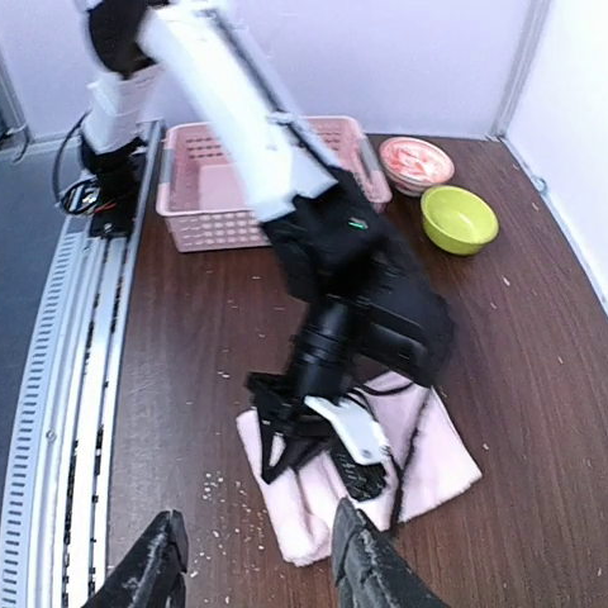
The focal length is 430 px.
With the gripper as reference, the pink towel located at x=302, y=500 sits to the right.
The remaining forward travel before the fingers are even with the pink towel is 8.3 inches.
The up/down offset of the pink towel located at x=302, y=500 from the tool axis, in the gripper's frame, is 9.6 inches down.
